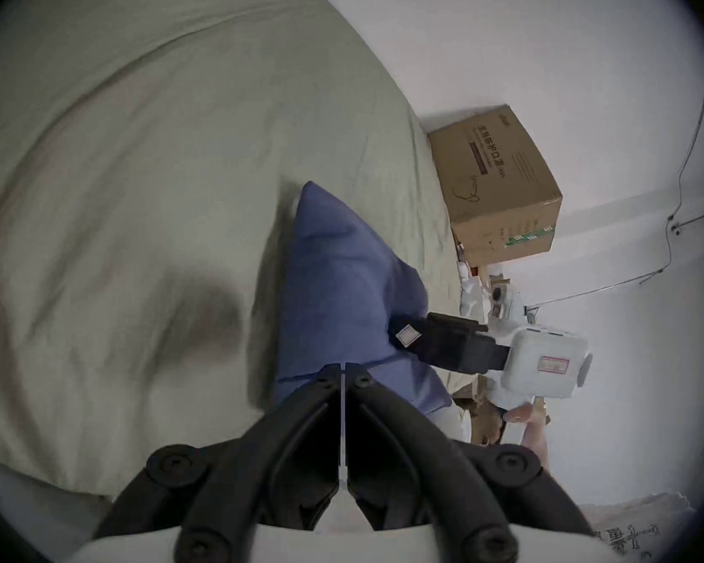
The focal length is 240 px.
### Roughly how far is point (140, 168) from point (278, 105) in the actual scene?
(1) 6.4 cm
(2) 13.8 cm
2

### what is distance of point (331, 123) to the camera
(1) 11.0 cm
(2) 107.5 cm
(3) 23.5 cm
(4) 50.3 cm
3

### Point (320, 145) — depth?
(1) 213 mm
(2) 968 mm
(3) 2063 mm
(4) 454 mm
1

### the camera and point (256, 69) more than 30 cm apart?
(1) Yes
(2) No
2

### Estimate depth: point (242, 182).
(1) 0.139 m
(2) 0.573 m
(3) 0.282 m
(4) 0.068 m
1

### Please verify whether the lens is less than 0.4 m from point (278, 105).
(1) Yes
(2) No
1

